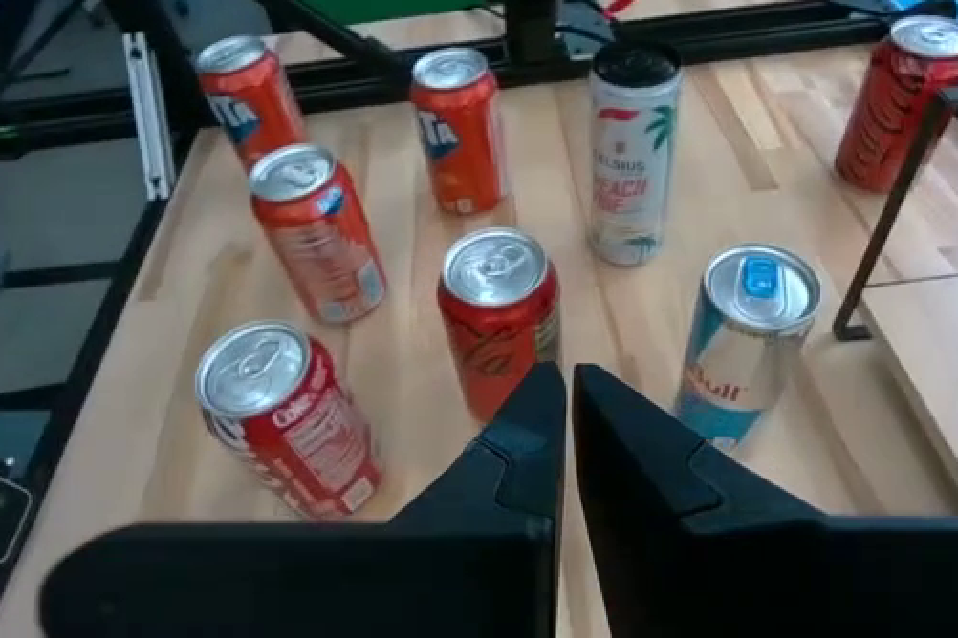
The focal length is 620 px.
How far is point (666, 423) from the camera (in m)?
0.080
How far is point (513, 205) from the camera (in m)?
0.529
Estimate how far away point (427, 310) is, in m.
0.461
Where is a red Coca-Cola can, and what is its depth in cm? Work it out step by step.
Pixel: (280, 409)
Edge pixels: (247, 463), (335, 376)
Apparent span = √((335 - 247)² + (463 - 376)²) = 124 px
Physical span ≈ 5.6 cm
Distance = focal length × physical span / apparent span = 620 × 5.6 / 124 = 28.0 cm
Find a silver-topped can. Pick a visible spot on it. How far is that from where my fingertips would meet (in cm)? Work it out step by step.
Where the fingertips would meet: pixel (581, 398), depth ≈ 10.9 cm
Silver-topped can: pixel (760, 293), depth ≈ 27.7 cm
Forward = object depth - fingertip depth = 27.7 - 10.9 = 16.8 cm
Right of the fingertips ≈ 9.6 cm
Down from the fingertips ≈ -1.8 cm
Total distance = √(forward² + right² + down²) = √(16.8² + 9.6² + (-1.8)²) = 19.4 cm
